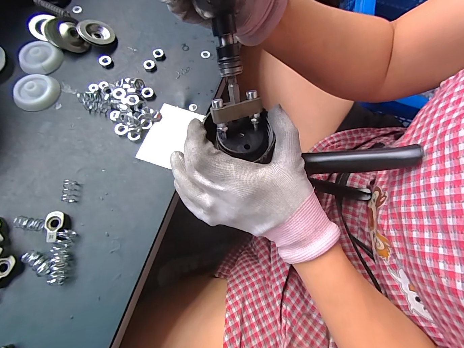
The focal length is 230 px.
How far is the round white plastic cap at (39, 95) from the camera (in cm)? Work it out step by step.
Edge pixels: (12, 92), (61, 92)
Physical span ≈ 5.7 cm
Span in the image = 61 - 12 = 49 px
Depth = focal length · physical span / span in the image = 230 · 5.7 / 49 = 26.8 cm
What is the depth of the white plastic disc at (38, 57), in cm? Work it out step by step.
Edge pixels: (18, 57), (63, 57)
Physical span ≈ 5.6 cm
Span in the image = 63 - 18 = 45 px
Depth = focal length · physical span / span in the image = 230 · 5.6 / 45 = 28.6 cm
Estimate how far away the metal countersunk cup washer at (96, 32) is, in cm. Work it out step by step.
Edge pixels: (76, 28), (115, 37)
Physical span ≈ 5.2 cm
Span in the image = √((115 - 76)² + (37 - 28)²) = 40 px
Depth = focal length · physical span / span in the image = 230 · 5.2 / 40 = 29.9 cm
